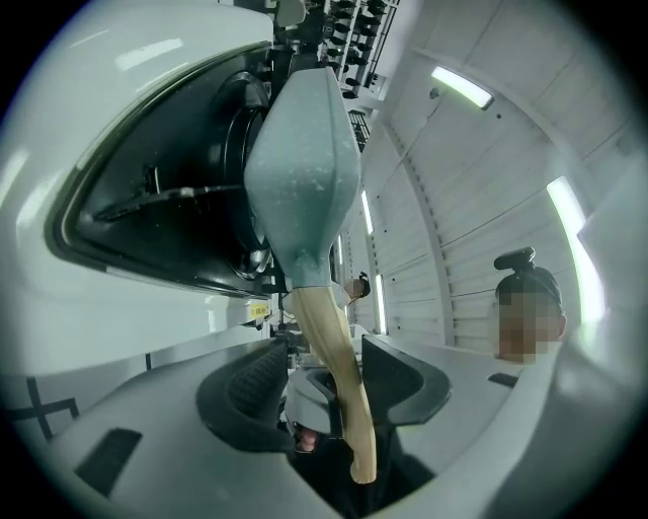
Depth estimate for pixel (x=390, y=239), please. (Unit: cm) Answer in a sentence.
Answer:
In camera coordinates, pixel (x=390, y=239) has a depth of 331.6 cm.
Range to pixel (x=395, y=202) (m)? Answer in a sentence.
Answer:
The camera sees pixel (x=395, y=202) at a depth of 3.031 m.
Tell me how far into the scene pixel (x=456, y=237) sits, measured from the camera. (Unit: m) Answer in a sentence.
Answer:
Pixel (x=456, y=237) appears at a camera distance of 1.670 m.
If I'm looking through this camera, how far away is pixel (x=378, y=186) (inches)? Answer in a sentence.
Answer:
Measured from the camera, pixel (x=378, y=186) is 141.8 in away.
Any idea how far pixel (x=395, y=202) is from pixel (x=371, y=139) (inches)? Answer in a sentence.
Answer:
The distance from pixel (x=395, y=202) to pixel (x=371, y=139) is 91.1 in.
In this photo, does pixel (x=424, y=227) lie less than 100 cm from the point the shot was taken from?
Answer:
nope
